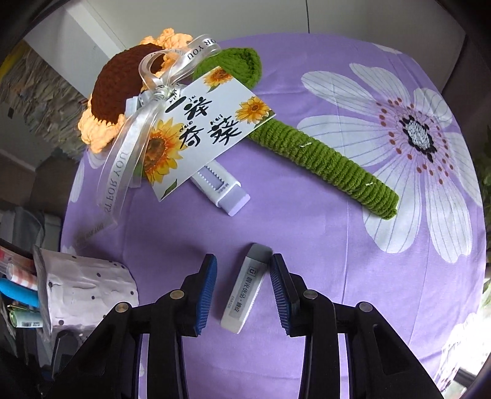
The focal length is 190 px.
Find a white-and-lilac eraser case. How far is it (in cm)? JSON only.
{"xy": [221, 187], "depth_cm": 13.6}
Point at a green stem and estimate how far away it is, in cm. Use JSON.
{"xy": [322, 156], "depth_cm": 11.5}
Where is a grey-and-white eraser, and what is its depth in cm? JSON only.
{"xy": [245, 292], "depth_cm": 11.8}
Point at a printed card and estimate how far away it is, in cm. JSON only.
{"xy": [202, 129], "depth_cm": 13.6}
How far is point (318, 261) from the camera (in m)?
0.12
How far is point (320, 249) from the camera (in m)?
0.12
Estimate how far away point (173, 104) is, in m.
0.15
